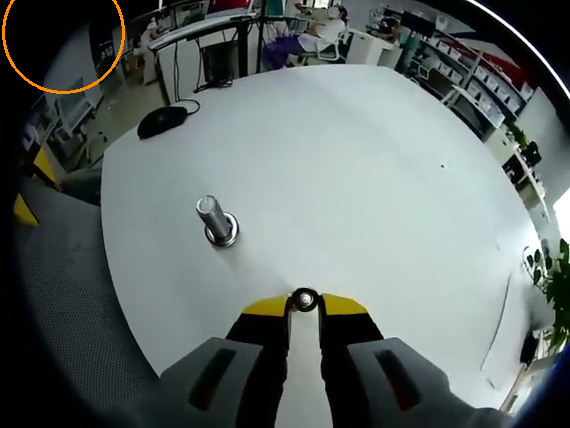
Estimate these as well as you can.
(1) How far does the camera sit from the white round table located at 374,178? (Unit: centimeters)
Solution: Approximately 26 centimeters
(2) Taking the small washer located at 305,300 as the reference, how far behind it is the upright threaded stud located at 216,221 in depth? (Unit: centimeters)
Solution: Approximately 3 centimeters
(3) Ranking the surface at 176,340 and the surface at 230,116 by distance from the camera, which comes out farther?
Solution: The surface at 230,116
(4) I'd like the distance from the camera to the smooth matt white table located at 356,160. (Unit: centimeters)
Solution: Approximately 27 centimeters
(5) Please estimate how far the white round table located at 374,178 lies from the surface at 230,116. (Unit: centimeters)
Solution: Approximately 27 centimeters
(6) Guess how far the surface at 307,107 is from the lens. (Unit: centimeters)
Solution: Approximately 33 centimeters
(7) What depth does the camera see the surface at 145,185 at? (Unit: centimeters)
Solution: Approximately 21 centimeters
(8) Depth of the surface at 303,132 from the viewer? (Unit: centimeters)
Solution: Approximately 29 centimeters
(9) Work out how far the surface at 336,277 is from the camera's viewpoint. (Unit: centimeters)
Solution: Approximately 19 centimeters
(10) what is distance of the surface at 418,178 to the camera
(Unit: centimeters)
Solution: Approximately 28 centimeters
